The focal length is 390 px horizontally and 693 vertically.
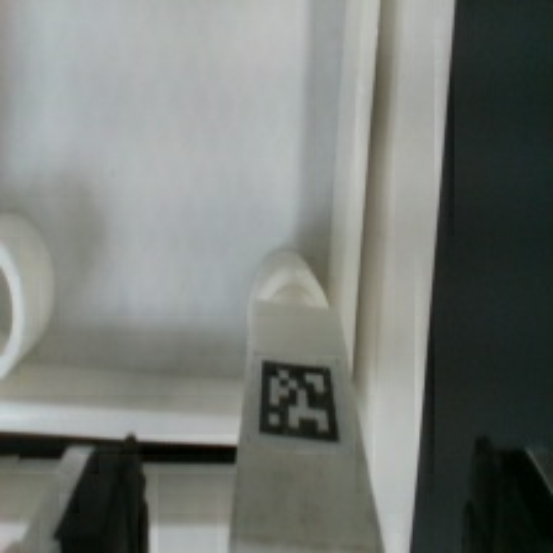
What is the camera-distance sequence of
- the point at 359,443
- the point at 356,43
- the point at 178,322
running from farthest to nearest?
the point at 178,322 → the point at 356,43 → the point at 359,443

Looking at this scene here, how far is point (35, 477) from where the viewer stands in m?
0.16

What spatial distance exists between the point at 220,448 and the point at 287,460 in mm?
92

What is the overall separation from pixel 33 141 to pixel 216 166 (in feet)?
0.24

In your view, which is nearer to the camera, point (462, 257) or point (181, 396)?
point (181, 396)

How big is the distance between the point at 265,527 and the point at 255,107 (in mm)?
113

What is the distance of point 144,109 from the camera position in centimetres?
16.2

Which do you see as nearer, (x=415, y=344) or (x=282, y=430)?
(x=282, y=430)

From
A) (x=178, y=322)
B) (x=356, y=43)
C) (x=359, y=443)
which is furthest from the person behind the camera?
(x=178, y=322)

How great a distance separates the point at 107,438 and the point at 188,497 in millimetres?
34

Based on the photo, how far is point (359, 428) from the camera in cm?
9.7

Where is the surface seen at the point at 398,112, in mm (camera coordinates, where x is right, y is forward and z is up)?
(44, 147, 34)

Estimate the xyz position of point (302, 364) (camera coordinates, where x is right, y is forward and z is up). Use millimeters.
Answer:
(6, 111, -15)

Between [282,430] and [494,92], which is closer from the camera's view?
[282,430]

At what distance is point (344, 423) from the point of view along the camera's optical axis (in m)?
0.10

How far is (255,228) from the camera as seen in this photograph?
171 mm

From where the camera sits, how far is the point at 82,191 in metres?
0.16

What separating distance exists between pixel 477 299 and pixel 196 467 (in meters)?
0.14

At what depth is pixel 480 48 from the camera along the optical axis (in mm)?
175

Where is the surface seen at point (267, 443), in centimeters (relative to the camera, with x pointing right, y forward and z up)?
(-0.3, 9.1, -2.2)

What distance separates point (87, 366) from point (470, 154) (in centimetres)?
17.7

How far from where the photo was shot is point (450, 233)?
18.3 centimetres

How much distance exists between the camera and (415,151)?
0.15 metres
